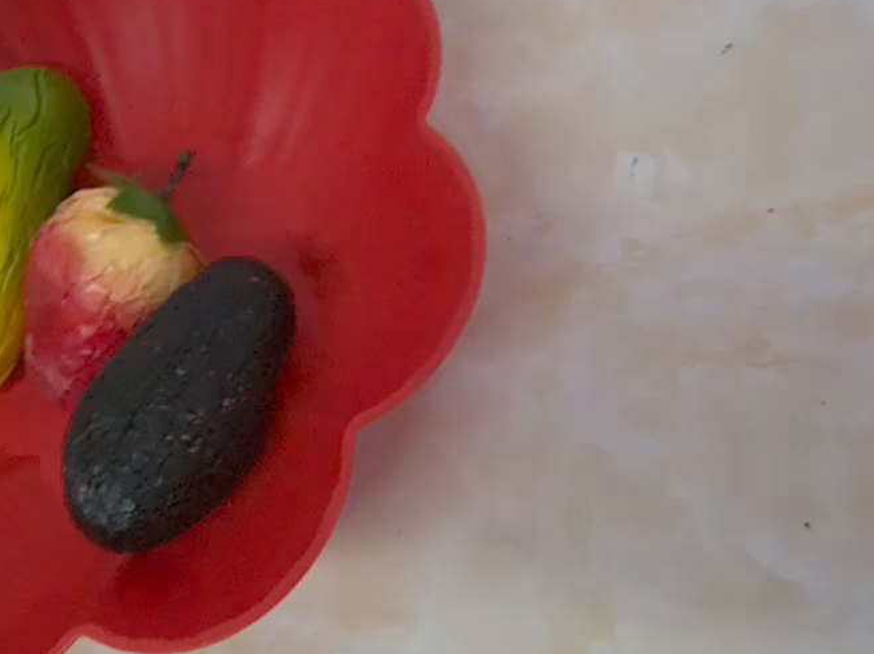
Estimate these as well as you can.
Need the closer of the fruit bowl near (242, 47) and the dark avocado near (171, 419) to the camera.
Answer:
dark avocado
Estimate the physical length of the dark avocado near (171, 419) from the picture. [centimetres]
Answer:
9.0
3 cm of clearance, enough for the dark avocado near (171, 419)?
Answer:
no
